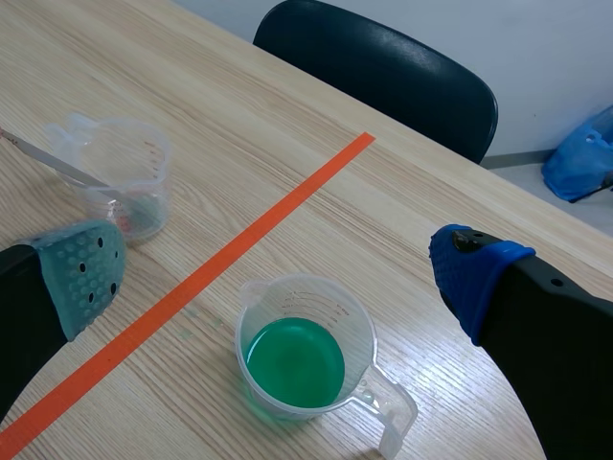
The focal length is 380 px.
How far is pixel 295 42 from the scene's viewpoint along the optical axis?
0.631 m

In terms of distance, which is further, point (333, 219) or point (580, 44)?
point (580, 44)

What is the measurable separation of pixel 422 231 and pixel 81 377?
1.178 ft

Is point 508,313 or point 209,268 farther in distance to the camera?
point 209,268

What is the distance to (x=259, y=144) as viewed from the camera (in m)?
0.488

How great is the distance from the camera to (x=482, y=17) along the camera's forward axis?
1067 millimetres

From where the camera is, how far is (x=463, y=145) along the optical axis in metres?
0.545

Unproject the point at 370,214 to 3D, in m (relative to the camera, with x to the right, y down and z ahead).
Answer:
(0.068, -0.015, 0.439)

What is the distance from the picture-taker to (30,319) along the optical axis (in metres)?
0.081

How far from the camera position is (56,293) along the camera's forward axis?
0.086 m

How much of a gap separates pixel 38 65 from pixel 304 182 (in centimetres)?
41.9

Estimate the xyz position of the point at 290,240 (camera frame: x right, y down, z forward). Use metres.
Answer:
(-0.023, 0.013, 0.398)

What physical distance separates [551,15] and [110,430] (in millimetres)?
1461

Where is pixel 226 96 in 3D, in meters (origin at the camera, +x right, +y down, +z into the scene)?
(-0.124, -0.190, 0.542)

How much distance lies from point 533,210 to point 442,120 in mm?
183

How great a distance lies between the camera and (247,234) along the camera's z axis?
39.4 cm

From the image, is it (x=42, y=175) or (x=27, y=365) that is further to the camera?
(x=42, y=175)

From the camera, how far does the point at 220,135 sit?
48.7cm

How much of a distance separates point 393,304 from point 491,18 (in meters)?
1.080

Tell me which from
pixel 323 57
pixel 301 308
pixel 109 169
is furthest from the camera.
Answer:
pixel 323 57

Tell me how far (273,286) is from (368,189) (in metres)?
0.241

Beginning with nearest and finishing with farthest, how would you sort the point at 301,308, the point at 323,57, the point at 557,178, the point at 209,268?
the point at 301,308, the point at 209,268, the point at 323,57, the point at 557,178

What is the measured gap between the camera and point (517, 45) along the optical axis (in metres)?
1.184
